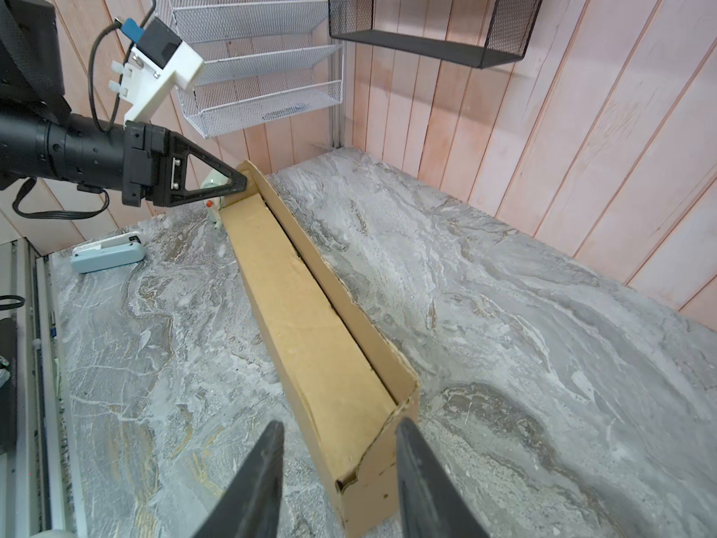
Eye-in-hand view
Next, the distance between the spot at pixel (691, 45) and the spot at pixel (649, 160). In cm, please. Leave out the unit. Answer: 12.0
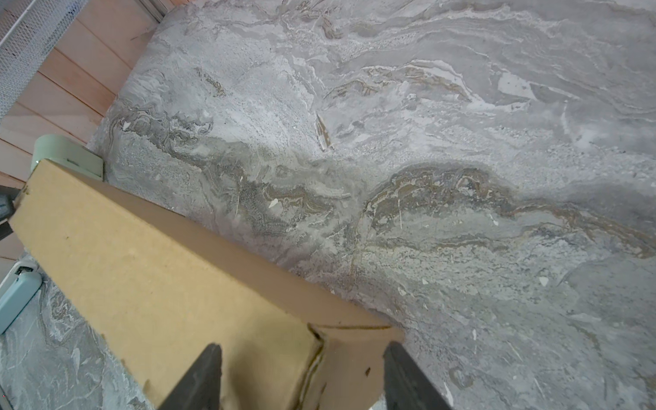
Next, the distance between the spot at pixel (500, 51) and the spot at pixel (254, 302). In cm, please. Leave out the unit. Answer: 32.1
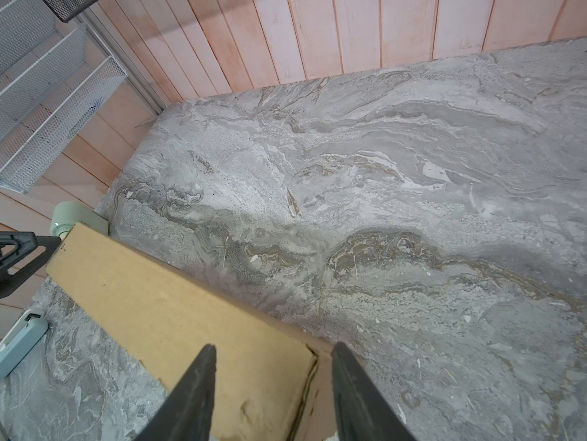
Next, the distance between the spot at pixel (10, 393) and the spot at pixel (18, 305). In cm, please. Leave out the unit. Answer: 22.9
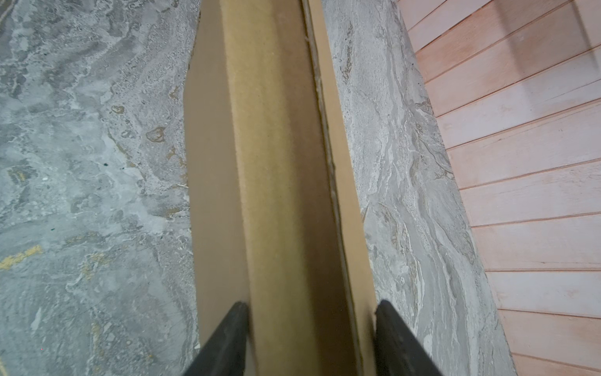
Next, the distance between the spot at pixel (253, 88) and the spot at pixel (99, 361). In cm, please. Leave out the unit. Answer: 20.4
